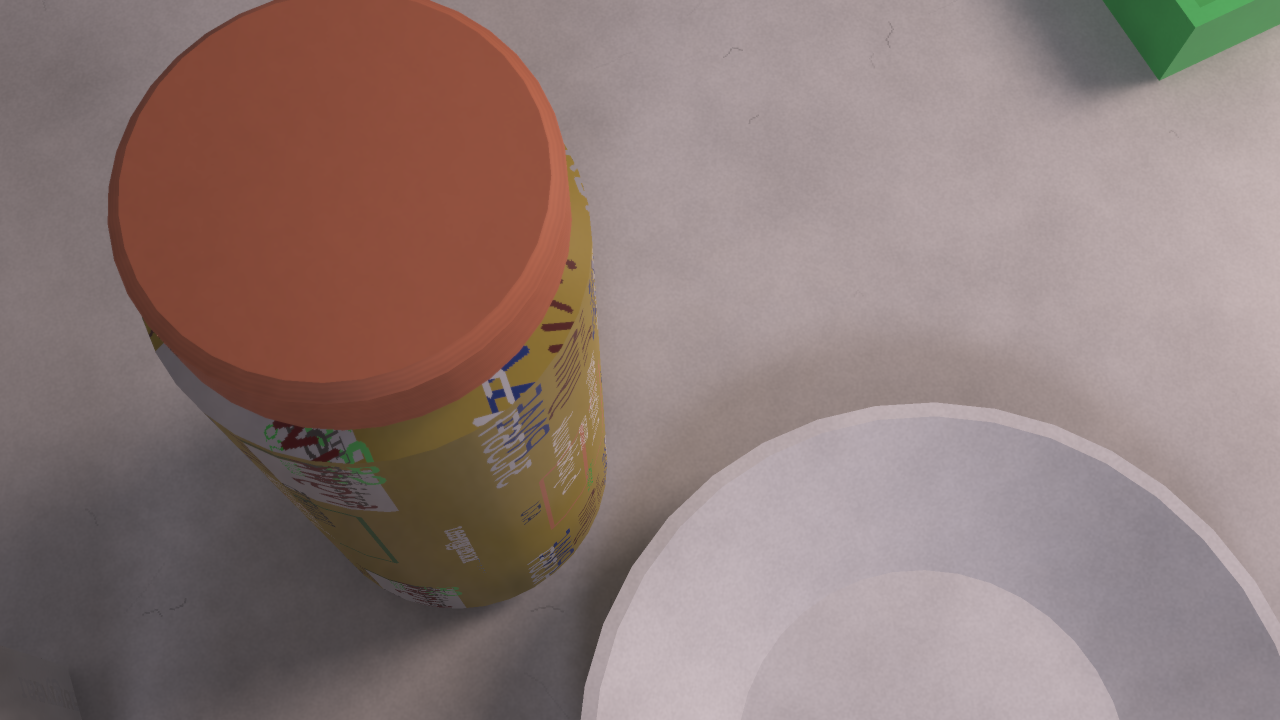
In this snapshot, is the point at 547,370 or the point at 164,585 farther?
the point at 164,585

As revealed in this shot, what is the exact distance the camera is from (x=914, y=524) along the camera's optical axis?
298mm

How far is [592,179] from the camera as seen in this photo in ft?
1.094

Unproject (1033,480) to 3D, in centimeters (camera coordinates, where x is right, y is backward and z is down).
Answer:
(8.1, -29.3, 2.5)

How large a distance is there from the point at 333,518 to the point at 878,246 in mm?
157

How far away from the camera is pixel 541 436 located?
21.0cm

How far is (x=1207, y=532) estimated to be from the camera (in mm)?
284

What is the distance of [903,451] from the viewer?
0.294m

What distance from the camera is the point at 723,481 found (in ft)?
0.943

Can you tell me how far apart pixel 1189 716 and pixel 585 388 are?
15.0 centimetres

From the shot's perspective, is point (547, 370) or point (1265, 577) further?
point (1265, 577)

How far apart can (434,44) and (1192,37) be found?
213 mm

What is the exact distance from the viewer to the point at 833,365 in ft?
1.045

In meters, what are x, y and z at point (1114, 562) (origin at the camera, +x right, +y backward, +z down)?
(0.097, -0.291, 0.042)

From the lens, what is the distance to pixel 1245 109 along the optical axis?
0.340 m

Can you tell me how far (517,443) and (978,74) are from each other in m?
0.190

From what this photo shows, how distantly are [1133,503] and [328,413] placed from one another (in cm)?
18.2

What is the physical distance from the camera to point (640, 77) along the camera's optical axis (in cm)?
34.2

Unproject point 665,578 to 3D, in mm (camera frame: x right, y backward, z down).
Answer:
(5, -283, 44)

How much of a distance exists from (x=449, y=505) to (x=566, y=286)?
0.043m
